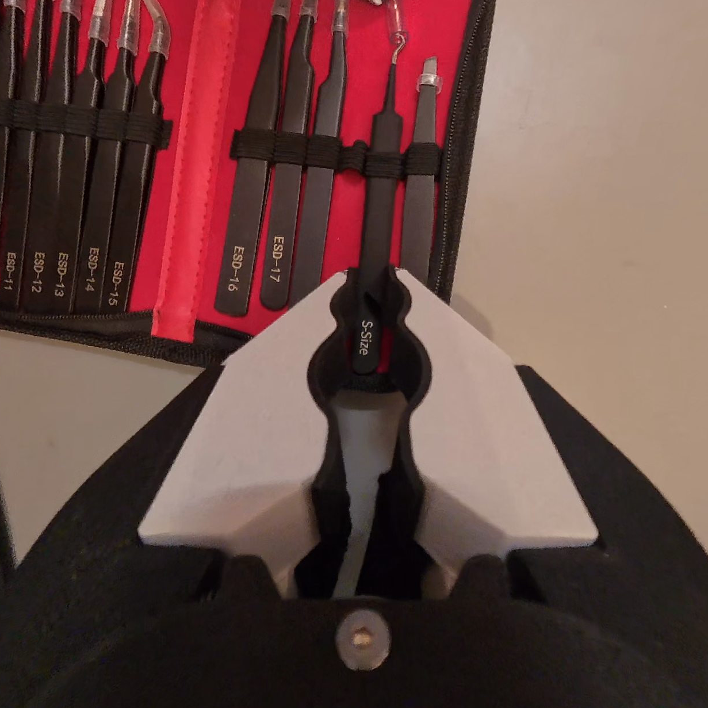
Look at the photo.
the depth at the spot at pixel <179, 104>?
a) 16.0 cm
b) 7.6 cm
a) 16.0 cm
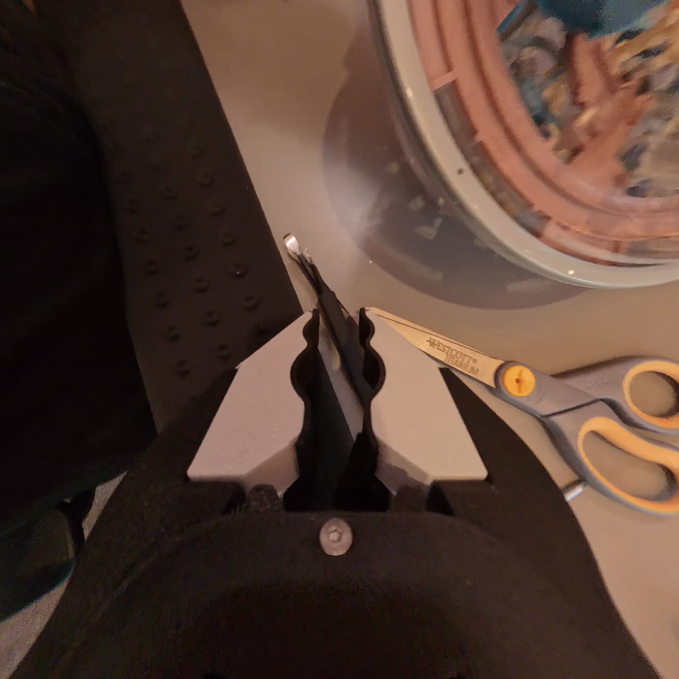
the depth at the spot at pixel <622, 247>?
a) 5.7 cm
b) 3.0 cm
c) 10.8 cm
c) 10.8 cm
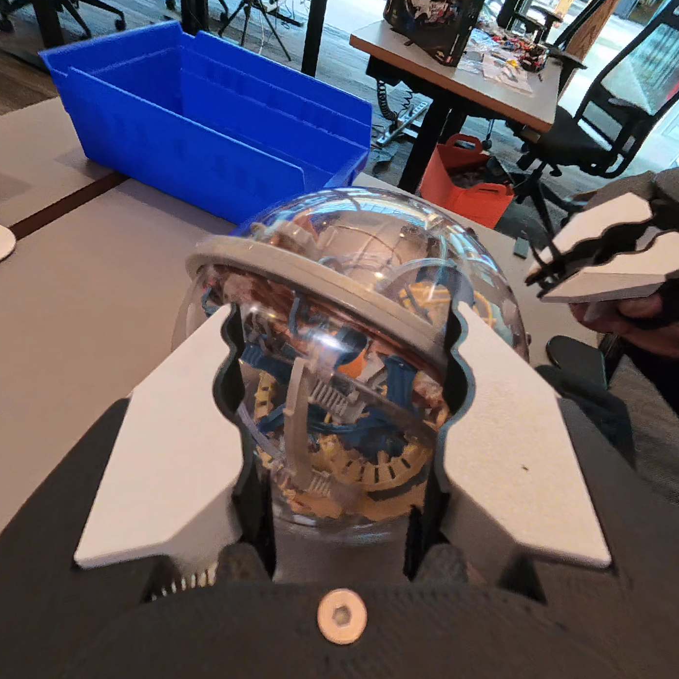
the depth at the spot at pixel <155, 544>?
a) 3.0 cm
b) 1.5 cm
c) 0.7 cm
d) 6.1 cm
d) 6.1 cm
